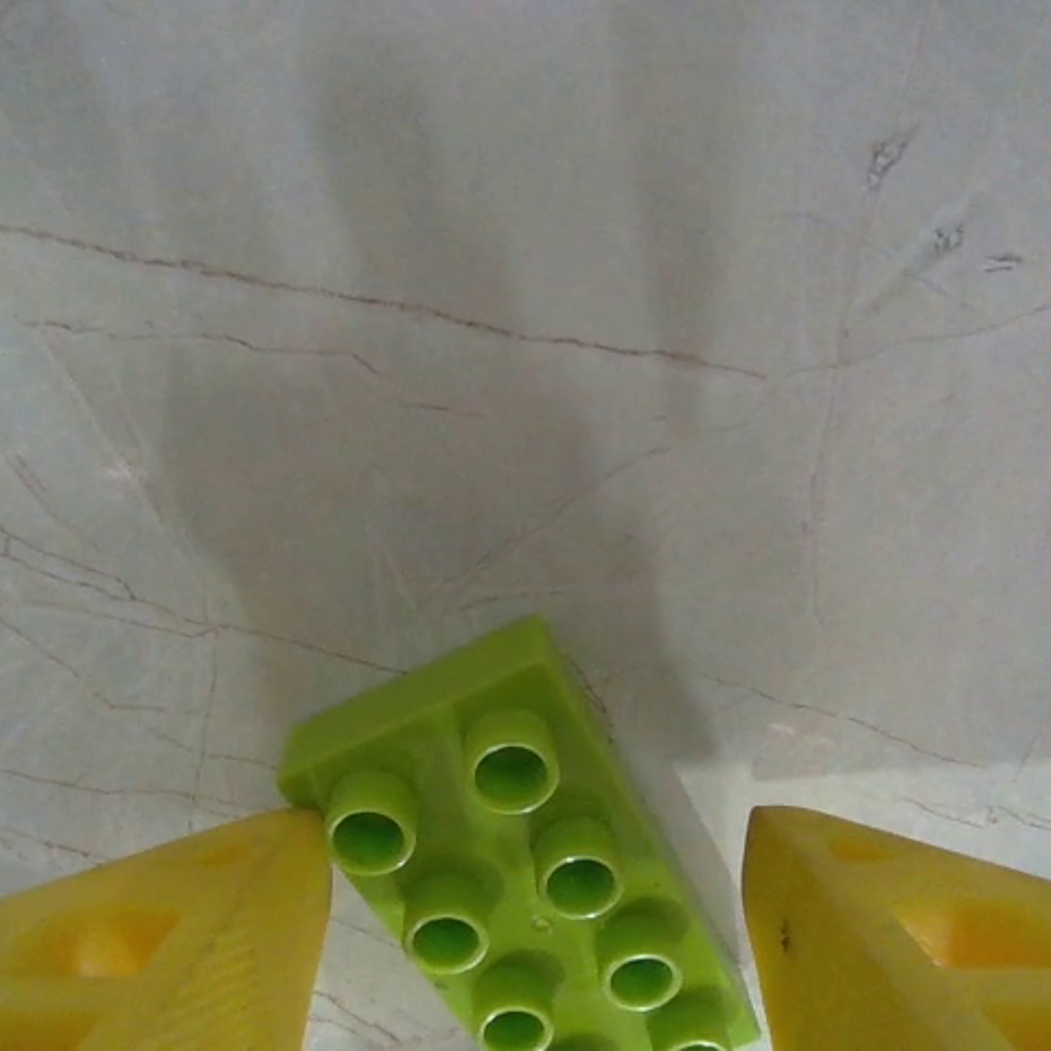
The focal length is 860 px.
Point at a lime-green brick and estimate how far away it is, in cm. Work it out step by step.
Pixel: (487, 822)
Opposite edges: (405, 948), (647, 815)
Span in the image = √((647 - 405)² + (948 - 815)²) = 276 px
True span ≈ 3.0 cm
Depth = focal length · true span / span in the image = 860 · 3.0 / 276 = 9.3 cm
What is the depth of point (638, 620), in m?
0.094
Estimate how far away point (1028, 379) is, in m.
0.086
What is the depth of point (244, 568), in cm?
8.8
